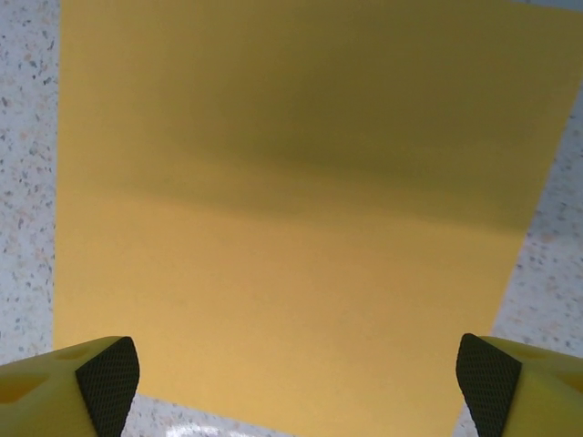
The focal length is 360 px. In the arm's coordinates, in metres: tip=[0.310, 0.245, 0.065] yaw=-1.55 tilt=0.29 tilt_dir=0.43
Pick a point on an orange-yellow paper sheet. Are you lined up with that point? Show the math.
Orange-yellow paper sheet: pixel (301, 184)
Spot straight below the gripper: (313, 280)
Error right in the picture ~ -0.005 m
Error up in the picture ~ 0.040 m
Picture right, in the arm's axes = (cos(yaw), sin(yaw)) = (cos(-1.55), sin(-1.55)) = (0.021, -1.000)
Picture up, in the arm's axes = (-sin(yaw), cos(yaw)) = (1.000, 0.021)
Move = error right * picture right + error up * picture up = -0.005 * (0.021, -1.000) + 0.040 * (1.000, 0.021) = (0.040, 0.006) m
Goal = tip + move = (0.310, 0.245) + (0.040, 0.006) = (0.350, 0.251) m
Distance to move = sqrt(0.040**2 + 0.006**2) = 0.040 m
Lined up (within 0.02 m)? 0.040 >= 0.02, so no
